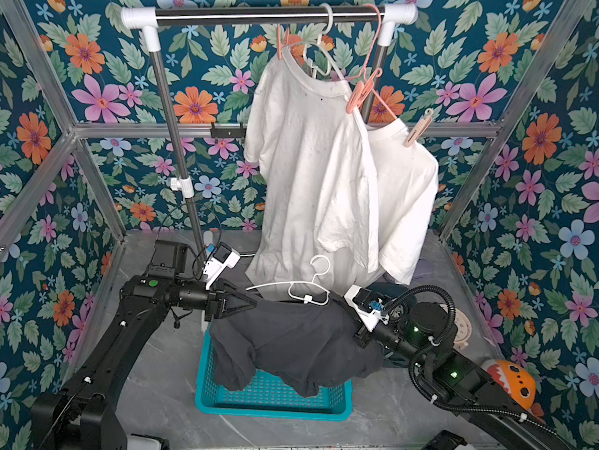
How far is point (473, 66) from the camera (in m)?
0.84
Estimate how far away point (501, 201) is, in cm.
98.3
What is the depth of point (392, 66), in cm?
83.4
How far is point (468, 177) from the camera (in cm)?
107.9
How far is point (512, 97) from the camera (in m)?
0.89
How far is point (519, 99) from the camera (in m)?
0.87
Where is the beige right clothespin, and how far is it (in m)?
(424, 121), 0.568 m
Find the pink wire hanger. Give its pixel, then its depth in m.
(372, 78), 0.536 m
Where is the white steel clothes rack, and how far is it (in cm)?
(181, 187), 77.8 cm
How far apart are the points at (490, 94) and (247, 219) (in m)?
0.79
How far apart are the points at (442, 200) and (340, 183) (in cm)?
68.9
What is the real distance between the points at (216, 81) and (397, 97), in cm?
47.3
